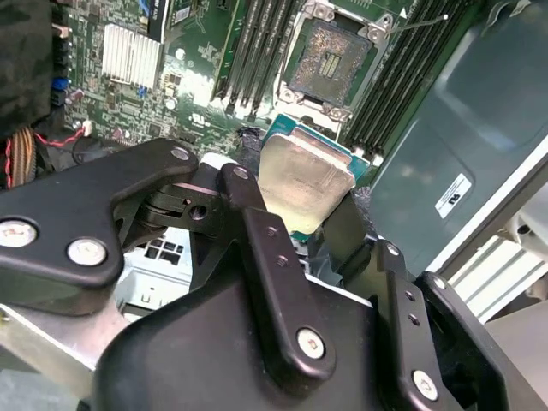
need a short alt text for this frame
Black gripper holding a chip over a green circuit board
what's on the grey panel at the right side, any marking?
There's a small white label with dark printing stuck on it.
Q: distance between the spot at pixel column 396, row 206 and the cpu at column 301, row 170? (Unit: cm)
17.9 centimeters
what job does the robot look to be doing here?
Installing or removing a CPU
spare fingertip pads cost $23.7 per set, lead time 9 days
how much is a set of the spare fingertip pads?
A set of spare fingertip pads costs $23.7.
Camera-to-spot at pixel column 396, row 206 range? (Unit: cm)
29.3 centimeters
